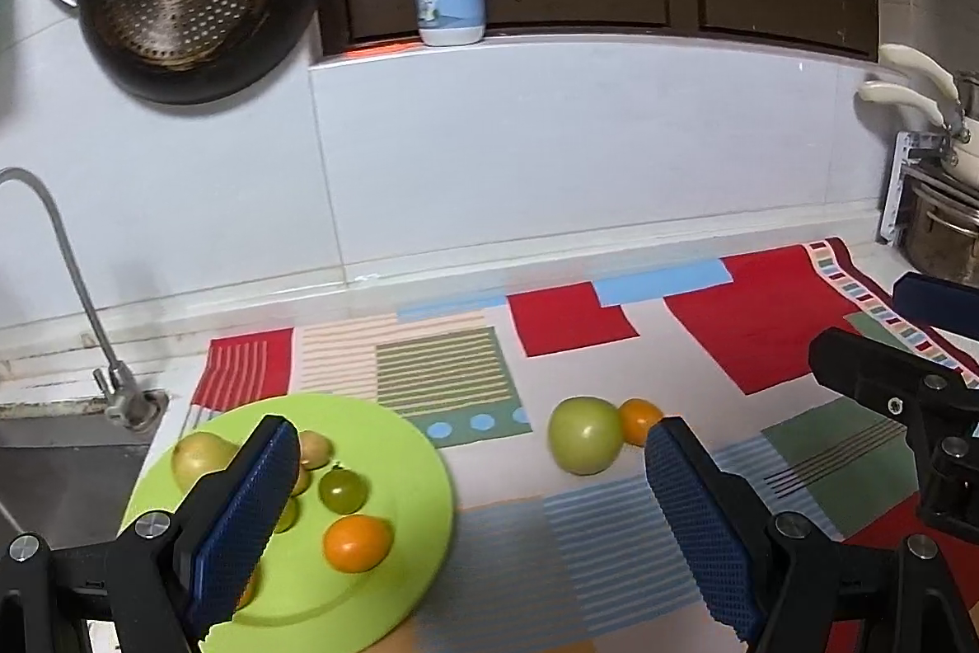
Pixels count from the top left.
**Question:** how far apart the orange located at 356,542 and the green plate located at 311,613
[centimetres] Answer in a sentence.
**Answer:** A straight line from the orange located at 356,542 to the green plate located at 311,613 would be 5.0 centimetres long.

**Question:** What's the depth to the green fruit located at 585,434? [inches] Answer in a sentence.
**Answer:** The green fruit located at 585,434 is at a depth of 11.4 inches.

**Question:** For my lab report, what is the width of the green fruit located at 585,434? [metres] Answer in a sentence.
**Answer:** Edge to edge, the green fruit located at 585,434 spans 0.046 metres.

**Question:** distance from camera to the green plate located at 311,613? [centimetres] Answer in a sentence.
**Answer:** From the lens, the green plate located at 311,613 is about 22.1 centimetres away.

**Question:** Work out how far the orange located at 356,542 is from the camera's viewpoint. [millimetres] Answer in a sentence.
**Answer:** From the lens, the orange located at 356,542 is about 240 millimetres away.

